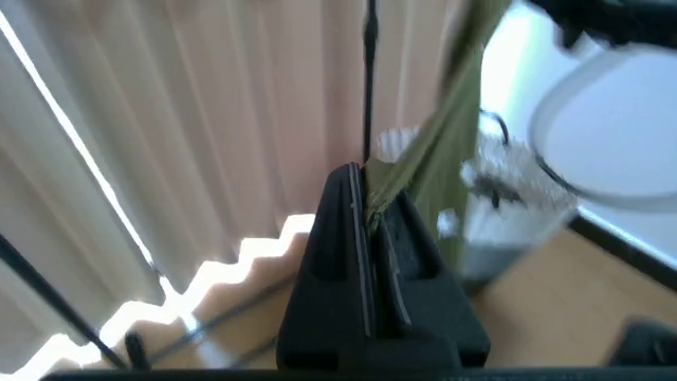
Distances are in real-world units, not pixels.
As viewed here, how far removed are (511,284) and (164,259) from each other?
3.721 ft

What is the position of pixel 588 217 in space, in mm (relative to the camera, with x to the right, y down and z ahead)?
(982, 110, 1337)

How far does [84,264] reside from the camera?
95.9 cm

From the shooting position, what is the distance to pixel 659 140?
1063 mm

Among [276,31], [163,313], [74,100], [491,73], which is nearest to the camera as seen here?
[74,100]

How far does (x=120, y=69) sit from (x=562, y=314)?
4.575 feet

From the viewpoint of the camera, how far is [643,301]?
3.665 ft

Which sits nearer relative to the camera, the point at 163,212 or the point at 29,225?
the point at 29,225

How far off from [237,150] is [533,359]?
1.042 m

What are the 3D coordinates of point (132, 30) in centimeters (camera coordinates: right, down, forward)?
(-41.3, -32.4, 70.4)

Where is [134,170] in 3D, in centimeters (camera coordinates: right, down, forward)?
(-50.6, -4.7, 87.1)

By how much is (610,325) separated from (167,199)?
1.375 meters

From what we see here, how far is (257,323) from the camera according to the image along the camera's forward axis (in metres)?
1.086

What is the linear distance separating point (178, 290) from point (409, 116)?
105.5 cm

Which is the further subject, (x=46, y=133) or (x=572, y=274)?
(x=572, y=274)

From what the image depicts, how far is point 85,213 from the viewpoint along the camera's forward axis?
0.863 meters

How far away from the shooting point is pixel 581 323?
106.5 cm

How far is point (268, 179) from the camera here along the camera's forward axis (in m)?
1.116

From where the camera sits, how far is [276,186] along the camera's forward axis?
117.2 cm

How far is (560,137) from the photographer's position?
1.290 m

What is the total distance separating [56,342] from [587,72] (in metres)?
1.861

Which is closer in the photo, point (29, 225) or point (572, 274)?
point (29, 225)

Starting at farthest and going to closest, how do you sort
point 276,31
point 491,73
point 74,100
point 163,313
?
point 491,73
point 163,313
point 276,31
point 74,100
